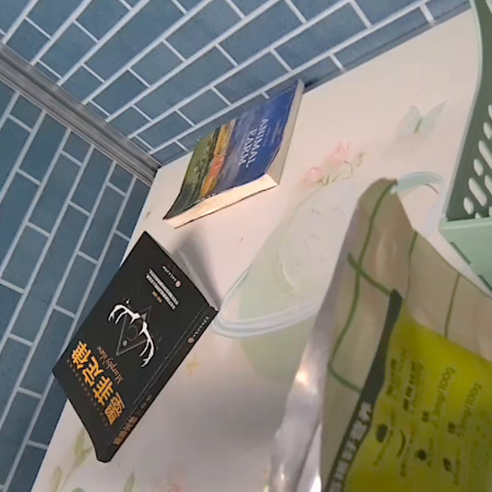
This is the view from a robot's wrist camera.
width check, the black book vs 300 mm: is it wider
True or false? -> False.
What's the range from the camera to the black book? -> 590 mm.
